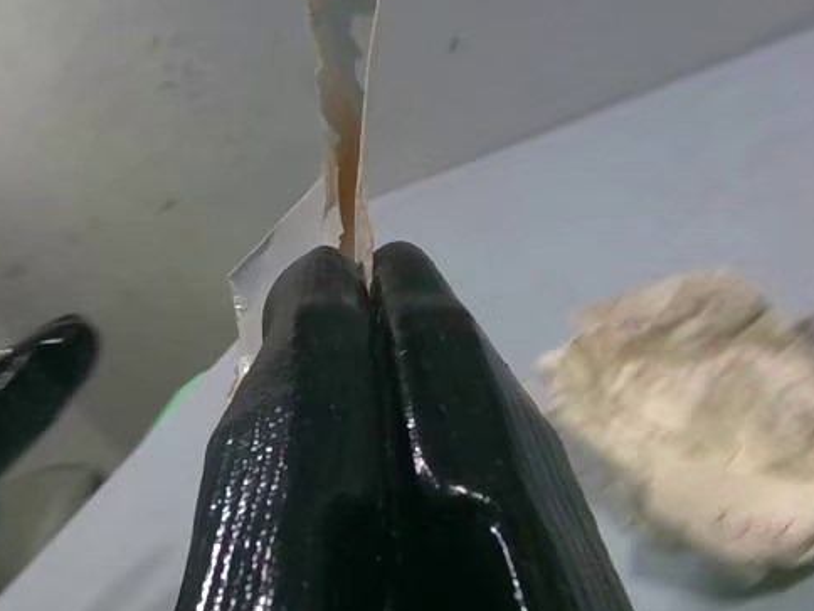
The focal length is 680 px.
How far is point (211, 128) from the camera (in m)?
0.98
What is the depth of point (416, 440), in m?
0.06
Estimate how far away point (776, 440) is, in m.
0.22
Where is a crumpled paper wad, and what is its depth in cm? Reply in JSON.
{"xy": [710, 403], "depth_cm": 24.0}
